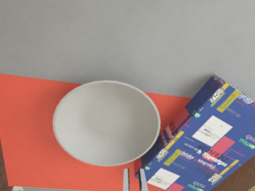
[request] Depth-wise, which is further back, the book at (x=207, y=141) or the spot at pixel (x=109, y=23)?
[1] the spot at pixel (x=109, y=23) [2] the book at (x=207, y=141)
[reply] [2] the book at (x=207, y=141)
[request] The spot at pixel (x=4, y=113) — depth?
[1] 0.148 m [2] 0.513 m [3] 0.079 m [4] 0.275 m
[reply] [4] 0.275 m
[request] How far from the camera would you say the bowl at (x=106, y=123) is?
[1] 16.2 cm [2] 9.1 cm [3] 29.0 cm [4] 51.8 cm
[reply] [3] 29.0 cm
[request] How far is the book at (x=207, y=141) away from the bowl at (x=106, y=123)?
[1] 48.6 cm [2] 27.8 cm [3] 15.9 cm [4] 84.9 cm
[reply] [3] 15.9 cm
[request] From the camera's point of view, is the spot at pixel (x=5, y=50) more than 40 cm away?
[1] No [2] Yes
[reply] [1] No
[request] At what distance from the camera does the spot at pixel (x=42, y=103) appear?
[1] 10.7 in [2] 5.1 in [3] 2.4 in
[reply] [1] 10.7 in
